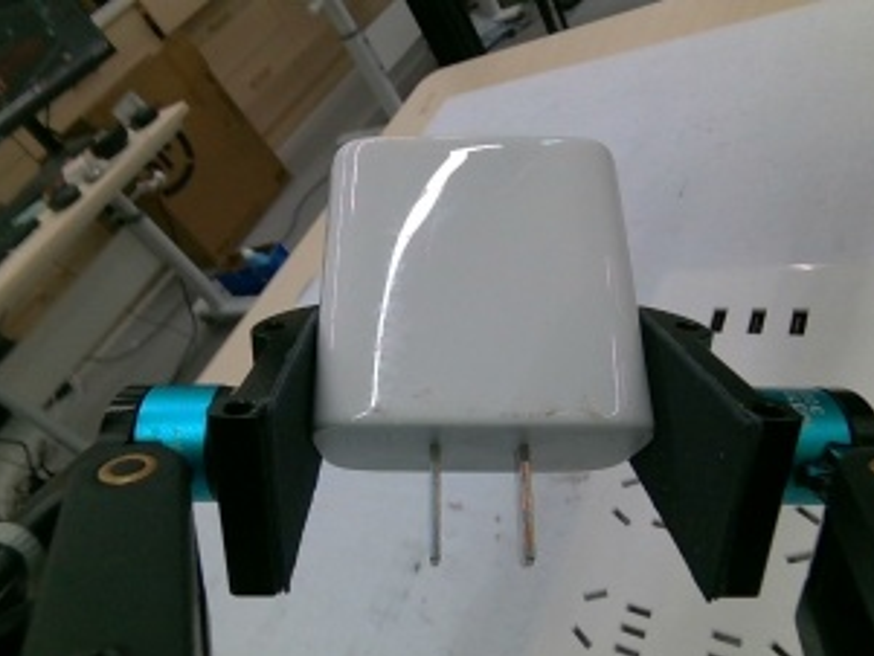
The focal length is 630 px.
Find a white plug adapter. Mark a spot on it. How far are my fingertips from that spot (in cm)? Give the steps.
Where the fingertips would meet: pixel (472, 390), depth: about 11.4 cm
White plug adapter: pixel (480, 364), depth: about 8.9 cm
Forward = object depth - fingertip depth = 8.9 - 11.4 = -2.5 cm
Right of the fingertips: about -0.1 cm
Down from the fingertips: about -0.5 cm
Distance = sqrt(forward^2 + right^2 + down^2) = sqrt((-2.5)^2 + (-0.1)^2 + (-0.5)^2) = 2.6 cm
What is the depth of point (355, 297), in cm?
9.3
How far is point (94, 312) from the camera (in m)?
2.344
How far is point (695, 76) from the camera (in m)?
0.414
